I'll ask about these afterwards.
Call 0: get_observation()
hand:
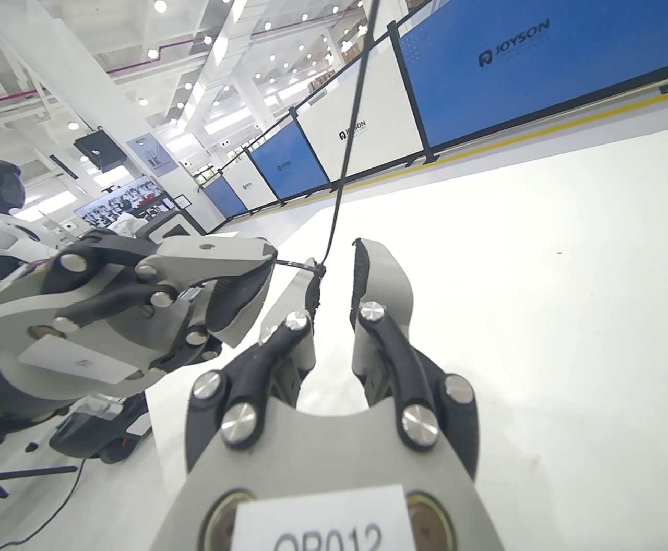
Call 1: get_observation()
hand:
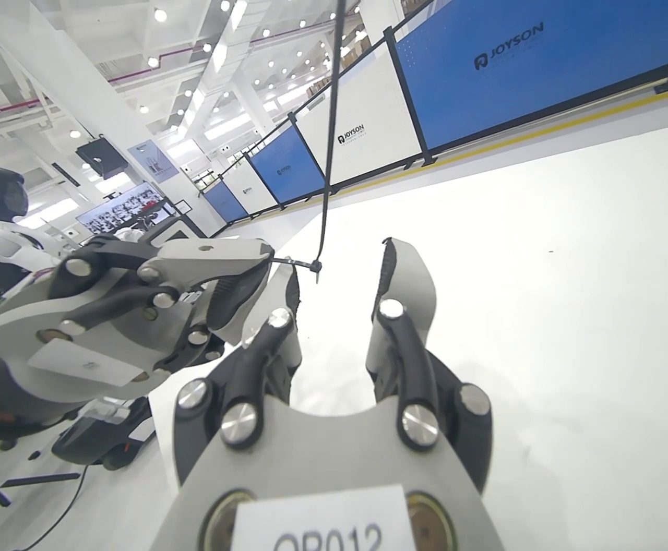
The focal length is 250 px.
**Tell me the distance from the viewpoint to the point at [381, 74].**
Depth: 2.05 m.

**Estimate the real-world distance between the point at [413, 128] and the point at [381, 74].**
~0.53 m

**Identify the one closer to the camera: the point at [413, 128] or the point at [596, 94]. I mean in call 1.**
The point at [596, 94] is closer to the camera.

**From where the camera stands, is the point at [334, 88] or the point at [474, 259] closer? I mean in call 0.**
The point at [474, 259] is nearer the lens.

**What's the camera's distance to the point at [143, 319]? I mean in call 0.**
I'd estimate 0.12 m.

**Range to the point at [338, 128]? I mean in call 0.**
Looks like 2.58 m.

